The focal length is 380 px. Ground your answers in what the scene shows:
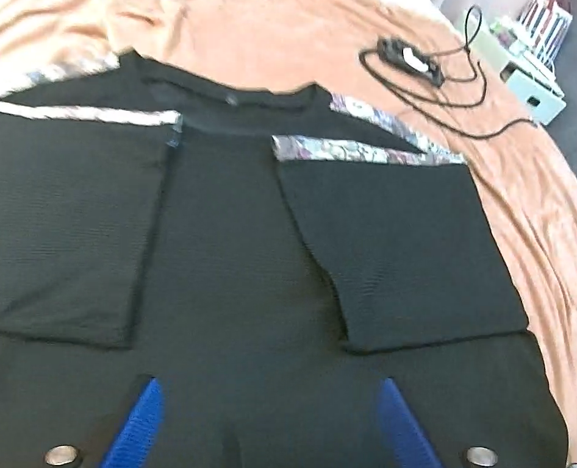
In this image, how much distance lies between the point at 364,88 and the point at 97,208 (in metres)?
0.309

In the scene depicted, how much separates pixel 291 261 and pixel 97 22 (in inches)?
12.52

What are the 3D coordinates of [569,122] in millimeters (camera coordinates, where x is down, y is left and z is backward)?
(-503, -1167, -1196)

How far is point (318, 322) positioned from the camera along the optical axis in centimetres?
23.9

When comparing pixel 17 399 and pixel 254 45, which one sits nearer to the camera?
pixel 17 399

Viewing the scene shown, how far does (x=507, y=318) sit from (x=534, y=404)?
0.082 meters

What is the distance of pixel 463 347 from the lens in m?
0.262

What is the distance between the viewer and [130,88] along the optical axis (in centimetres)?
28.4

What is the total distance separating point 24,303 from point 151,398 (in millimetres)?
144

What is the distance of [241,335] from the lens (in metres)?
0.217

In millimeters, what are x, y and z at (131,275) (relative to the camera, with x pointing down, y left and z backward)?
(23, 95, -213)

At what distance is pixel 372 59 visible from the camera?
0.447 metres

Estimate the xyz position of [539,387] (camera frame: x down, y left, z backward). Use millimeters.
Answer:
(128, -228, -260)

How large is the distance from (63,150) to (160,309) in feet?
0.481

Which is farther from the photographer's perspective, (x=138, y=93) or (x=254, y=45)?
(x=254, y=45)

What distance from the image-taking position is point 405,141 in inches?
14.86

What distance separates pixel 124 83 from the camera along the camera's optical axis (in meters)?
0.285

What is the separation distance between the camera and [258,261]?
0.818 feet

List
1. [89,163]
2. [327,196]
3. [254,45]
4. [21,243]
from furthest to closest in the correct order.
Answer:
[254,45]
[327,196]
[89,163]
[21,243]

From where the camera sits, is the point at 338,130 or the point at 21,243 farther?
the point at 338,130

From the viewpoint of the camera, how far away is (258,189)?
0.927 ft

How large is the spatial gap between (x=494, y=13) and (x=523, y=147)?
3.809 ft

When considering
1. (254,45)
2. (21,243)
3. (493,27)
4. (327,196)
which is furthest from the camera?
(493,27)
